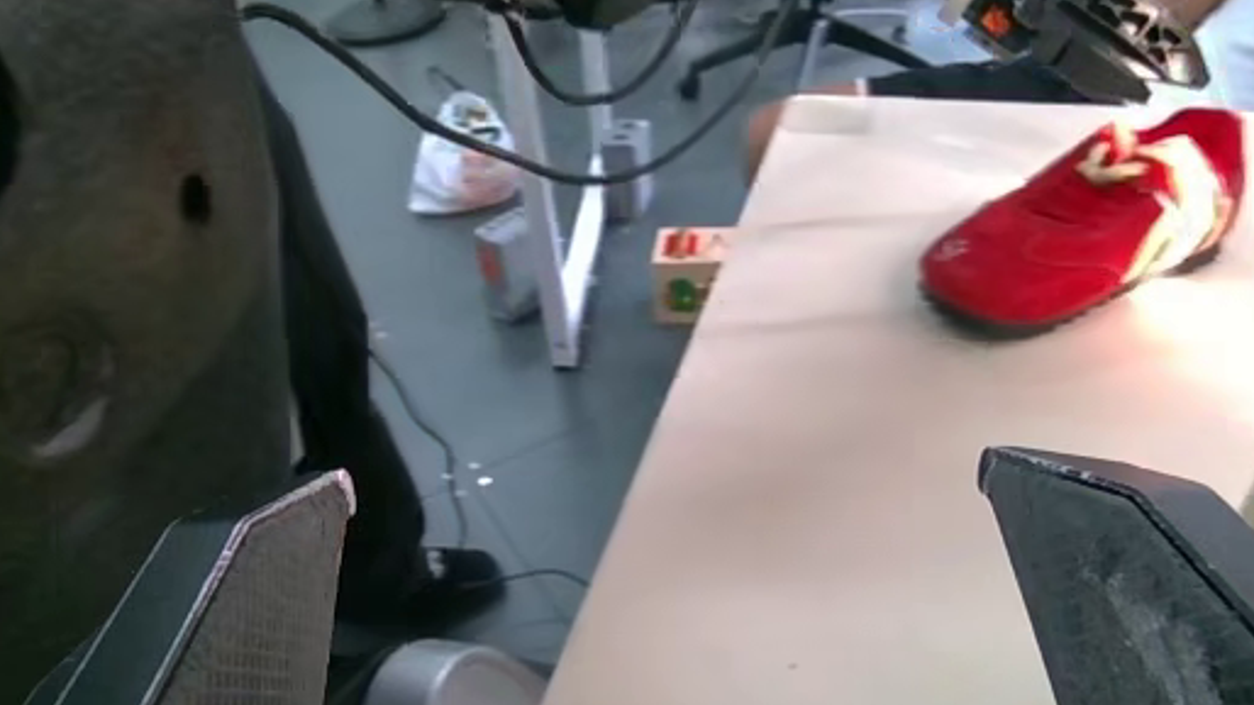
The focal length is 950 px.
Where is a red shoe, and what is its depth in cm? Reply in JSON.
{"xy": [1135, 206], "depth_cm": 40.9}
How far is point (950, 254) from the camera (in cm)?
43.0
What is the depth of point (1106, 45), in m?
0.42
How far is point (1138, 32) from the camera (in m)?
0.41
